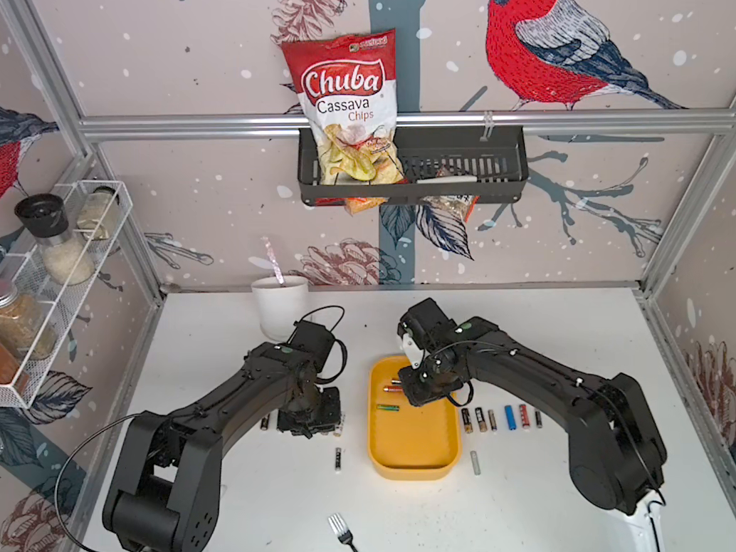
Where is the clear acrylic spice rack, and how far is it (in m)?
(62, 241), 0.771 m
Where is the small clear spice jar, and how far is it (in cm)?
(100, 205), 88.4 cm
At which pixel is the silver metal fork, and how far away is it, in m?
(341, 530), 0.870 m
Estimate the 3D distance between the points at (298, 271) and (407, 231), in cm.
27.9
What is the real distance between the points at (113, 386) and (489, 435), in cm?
80.1
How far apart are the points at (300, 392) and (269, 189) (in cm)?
56.2
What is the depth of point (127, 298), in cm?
114.9
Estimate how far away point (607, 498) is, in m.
0.560
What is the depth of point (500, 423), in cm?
100.0
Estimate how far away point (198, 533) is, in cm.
49.5
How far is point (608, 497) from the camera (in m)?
0.555
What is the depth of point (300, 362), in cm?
68.5
